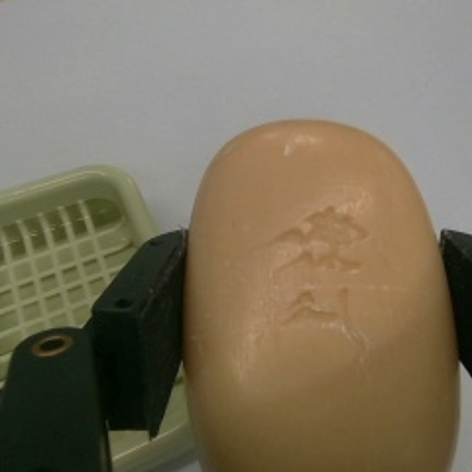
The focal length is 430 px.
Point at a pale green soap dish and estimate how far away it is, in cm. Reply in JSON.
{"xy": [28, 250], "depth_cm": 18.1}
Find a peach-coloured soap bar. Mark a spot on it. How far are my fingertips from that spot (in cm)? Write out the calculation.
Where the fingertips would meet: at (306, 264), depth ≈ 11.4 cm
Peach-coloured soap bar: at (319, 339), depth ≈ 7.3 cm
Ahead = object depth - fingertip depth = 7.3 - 11.4 = -4.1 cm
Right of the fingertips ≈ -0.1 cm
Down from the fingertips ≈ 1.0 cm
Total distance = sqrt(ahead^2 + right^2 + down^2) = sqrt((-4.1)^2 + (-0.1)^2 + 1.0^2) = 4.2 cm
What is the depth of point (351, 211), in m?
0.084
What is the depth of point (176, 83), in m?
0.264
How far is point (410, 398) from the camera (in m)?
0.073
